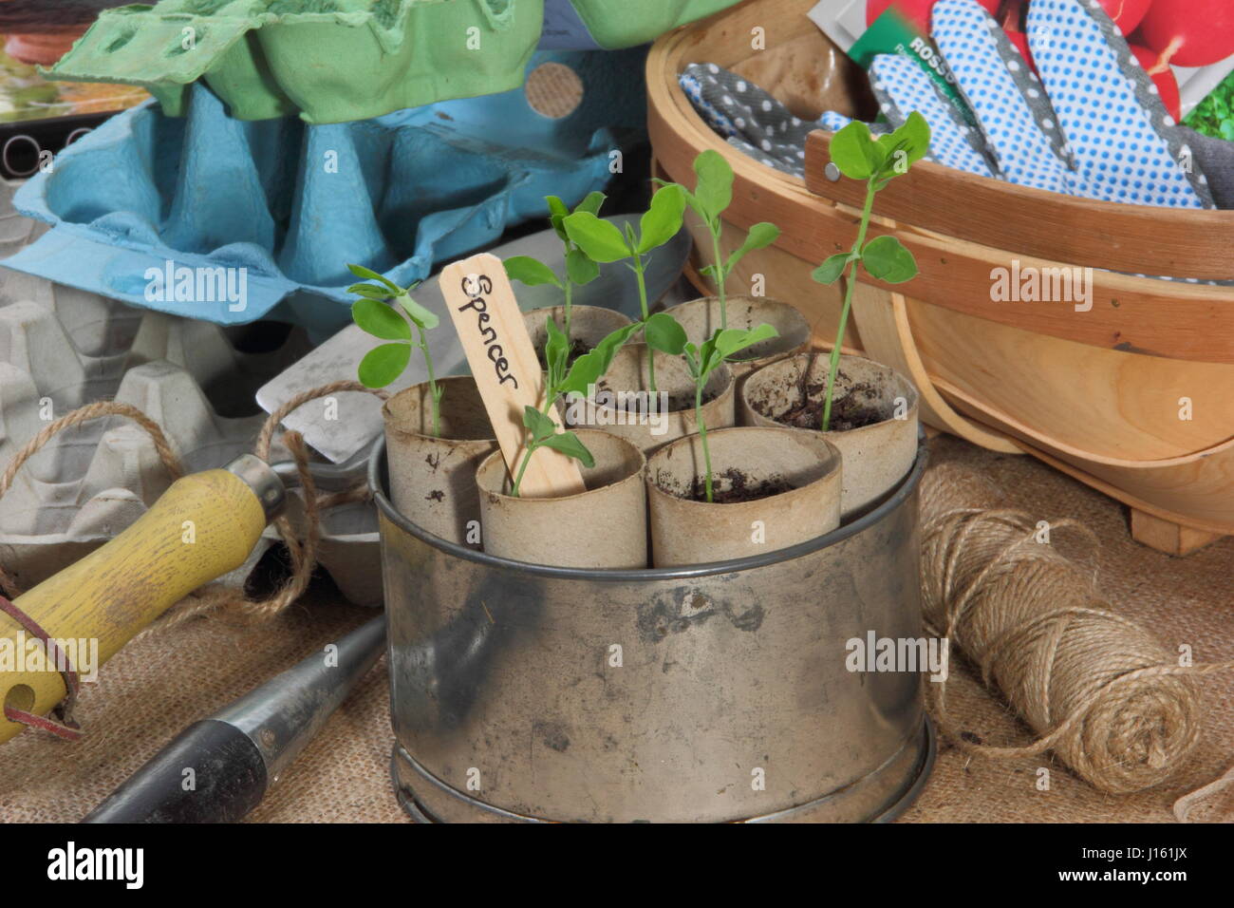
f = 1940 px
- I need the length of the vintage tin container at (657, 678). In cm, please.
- 13.0 cm
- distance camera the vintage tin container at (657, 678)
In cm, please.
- 47.0 cm
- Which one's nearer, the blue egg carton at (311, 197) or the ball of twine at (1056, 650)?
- the ball of twine
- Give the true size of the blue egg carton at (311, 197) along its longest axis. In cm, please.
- 21.7 cm
